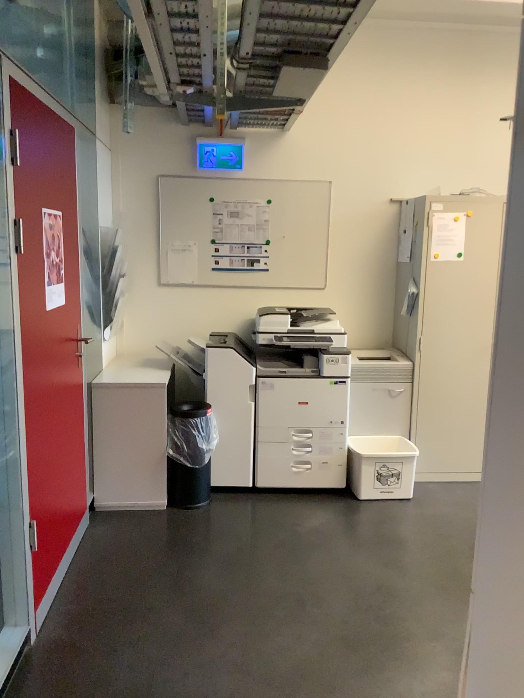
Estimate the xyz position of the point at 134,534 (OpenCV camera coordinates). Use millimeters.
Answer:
(-680, 1033, 3100)

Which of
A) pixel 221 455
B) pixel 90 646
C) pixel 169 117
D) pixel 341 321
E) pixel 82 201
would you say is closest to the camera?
pixel 90 646

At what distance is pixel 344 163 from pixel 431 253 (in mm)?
934

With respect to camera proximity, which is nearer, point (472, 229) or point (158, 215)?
point (472, 229)

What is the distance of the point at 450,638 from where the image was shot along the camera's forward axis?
2.32 meters

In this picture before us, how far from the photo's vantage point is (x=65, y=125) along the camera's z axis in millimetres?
2652

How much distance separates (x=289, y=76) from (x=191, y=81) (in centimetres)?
49

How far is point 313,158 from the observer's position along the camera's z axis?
4.03m

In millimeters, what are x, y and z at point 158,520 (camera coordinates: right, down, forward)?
(-579, 1013, 3270)

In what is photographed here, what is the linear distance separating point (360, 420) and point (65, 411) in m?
1.97

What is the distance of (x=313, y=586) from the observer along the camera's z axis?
8.72 ft

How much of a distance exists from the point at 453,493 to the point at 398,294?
1.43 meters

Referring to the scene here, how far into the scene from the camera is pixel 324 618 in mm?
2422

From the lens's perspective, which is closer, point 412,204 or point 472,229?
point 472,229

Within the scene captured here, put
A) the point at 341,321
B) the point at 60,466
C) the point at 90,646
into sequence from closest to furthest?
the point at 90,646 → the point at 60,466 → the point at 341,321

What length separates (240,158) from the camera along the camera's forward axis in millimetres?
3971

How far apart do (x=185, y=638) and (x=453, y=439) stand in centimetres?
232

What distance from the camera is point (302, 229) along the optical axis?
4.09m

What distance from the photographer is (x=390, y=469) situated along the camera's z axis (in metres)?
3.59

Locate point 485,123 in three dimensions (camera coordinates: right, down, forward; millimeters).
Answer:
(1579, -1536, 4070)

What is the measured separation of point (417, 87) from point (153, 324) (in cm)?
247

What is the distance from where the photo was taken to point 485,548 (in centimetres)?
165

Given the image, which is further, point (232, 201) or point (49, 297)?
point (232, 201)
